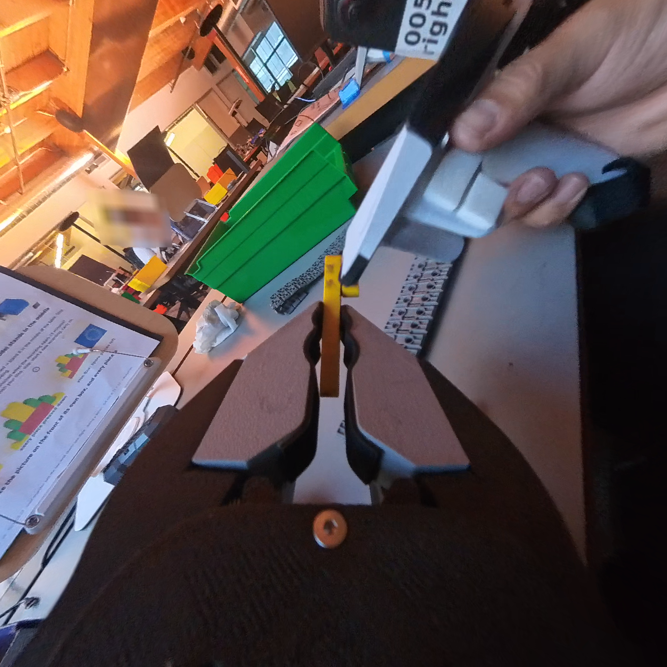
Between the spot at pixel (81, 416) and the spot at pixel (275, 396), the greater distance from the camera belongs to the spot at pixel (81, 416).
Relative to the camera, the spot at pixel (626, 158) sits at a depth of 0.139m.
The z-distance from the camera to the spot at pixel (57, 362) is 0.363m.
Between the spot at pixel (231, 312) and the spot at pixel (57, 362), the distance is 0.227m.
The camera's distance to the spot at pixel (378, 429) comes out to 0.072m.
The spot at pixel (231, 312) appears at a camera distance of 0.468m.
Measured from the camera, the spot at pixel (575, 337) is 0.138m away.
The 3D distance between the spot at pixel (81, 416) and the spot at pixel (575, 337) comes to 0.493m.
